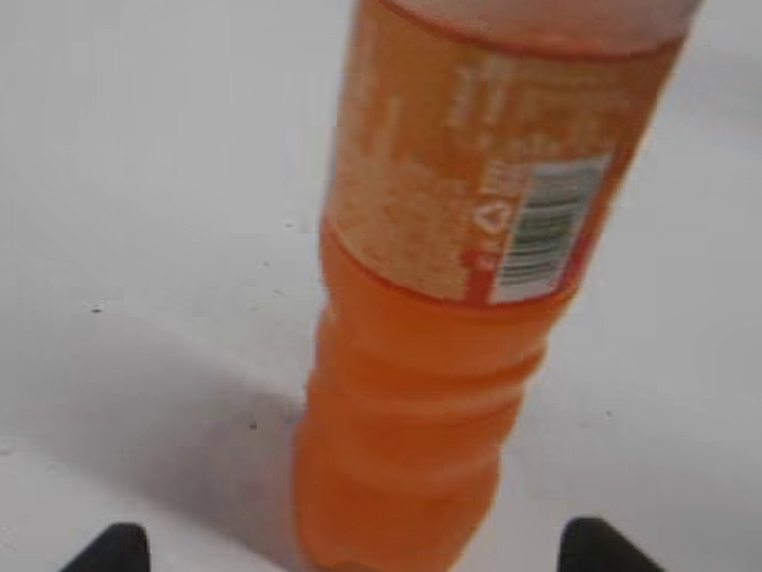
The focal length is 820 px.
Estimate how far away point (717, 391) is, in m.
0.31
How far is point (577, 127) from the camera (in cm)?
13.7
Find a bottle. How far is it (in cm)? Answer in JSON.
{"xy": [506, 84], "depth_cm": 13.1}
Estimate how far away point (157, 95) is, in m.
0.41
